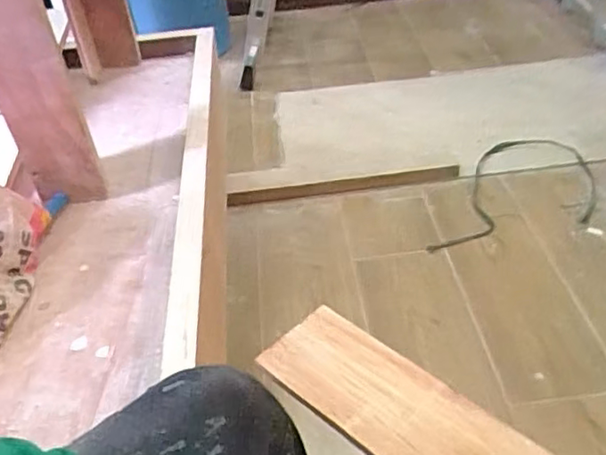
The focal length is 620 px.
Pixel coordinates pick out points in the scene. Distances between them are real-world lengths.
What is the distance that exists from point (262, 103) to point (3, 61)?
1.161m

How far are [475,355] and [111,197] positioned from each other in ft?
2.336

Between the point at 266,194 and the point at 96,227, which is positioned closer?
the point at 96,227

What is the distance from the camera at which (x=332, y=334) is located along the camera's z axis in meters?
0.568

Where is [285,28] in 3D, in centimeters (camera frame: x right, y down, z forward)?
(-7.0, -79.4, 248.1)

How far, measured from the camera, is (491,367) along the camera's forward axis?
1.135 m

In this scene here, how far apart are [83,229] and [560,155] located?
1290 mm

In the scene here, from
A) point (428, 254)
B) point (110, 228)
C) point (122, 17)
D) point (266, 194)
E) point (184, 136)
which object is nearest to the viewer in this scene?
point (110, 228)

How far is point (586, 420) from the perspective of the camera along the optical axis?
1035 mm

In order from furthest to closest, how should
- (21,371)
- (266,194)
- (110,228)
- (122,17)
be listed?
(266,194) > (122,17) > (110,228) > (21,371)

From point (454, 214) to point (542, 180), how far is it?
0.298 meters

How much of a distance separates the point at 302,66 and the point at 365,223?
103.6 cm

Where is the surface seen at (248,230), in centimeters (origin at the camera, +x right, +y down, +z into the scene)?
(-13.1, 0.7, 147.6)

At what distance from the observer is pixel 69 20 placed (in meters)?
1.234

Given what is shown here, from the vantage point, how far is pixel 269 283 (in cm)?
130.0

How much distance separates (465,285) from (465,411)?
33.69 inches

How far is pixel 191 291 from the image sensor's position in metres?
0.693

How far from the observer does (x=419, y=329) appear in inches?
48.47

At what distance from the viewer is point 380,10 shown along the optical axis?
8.575 ft

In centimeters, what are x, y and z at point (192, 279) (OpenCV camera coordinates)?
(-12.6, 6.0, 70.6)

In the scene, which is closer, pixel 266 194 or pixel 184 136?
pixel 184 136

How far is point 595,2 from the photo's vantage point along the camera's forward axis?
7.613ft

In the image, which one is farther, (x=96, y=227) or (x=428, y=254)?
(x=428, y=254)
